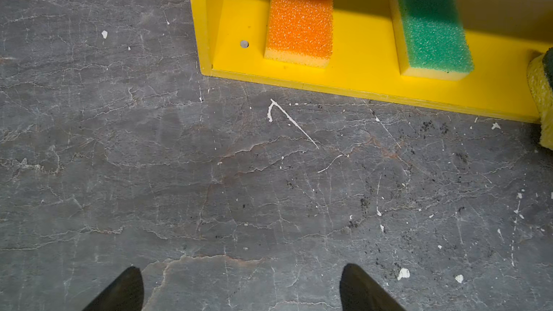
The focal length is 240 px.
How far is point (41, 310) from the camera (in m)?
0.190
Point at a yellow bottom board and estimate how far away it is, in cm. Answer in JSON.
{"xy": [515, 24], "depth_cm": 31.0}
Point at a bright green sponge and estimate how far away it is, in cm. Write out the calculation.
Pixel: (428, 26)
Opposite edges: (395, 35), (461, 25)
Apparent span = √((461 − 395)² + (35 − 25)²) = 67 px
Actual span ≈ 7.4 cm
Depth = focal length × actual span ÷ apparent span = 240 × 7.4 ÷ 67 = 26.5 cm
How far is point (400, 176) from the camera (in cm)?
24.6
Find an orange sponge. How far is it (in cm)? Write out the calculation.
Pixel: (300, 24)
Opposite edges: (269, 13), (332, 21)
Apparent span = √((332 − 269)² + (21 − 13)²) = 64 px
Actual span ≈ 6.8 cm
Depth = focal length × actual span ÷ apparent span = 240 × 6.8 ÷ 64 = 25.5 cm
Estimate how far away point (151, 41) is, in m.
0.277
